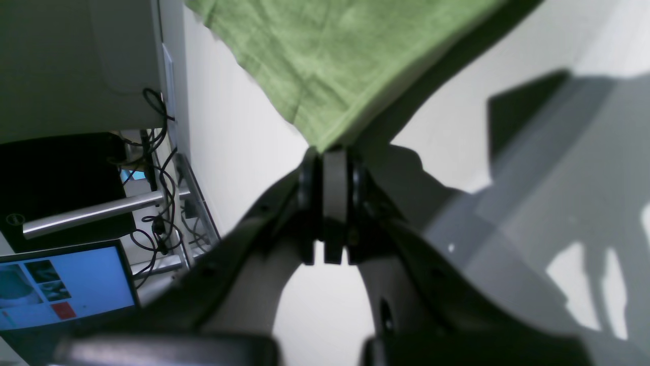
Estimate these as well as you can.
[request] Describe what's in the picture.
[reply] A wrist-camera view of dark gripper jaws at a piece of green fabric above a pale tabletop with strong shadows, with a lit screen, metal bars and black cables off to the left.
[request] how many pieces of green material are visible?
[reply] Just one
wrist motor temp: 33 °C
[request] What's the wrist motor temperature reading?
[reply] 33 °C
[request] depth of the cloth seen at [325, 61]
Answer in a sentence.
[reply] It's 6 in away.
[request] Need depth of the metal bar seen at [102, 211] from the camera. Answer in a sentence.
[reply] The metal bar seen at [102, 211] sits about 39 in away.
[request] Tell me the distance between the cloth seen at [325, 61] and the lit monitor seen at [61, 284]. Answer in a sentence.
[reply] My estimate is 36 in.
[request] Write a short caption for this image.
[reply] A black gripper holds a green cloth over a white surface.
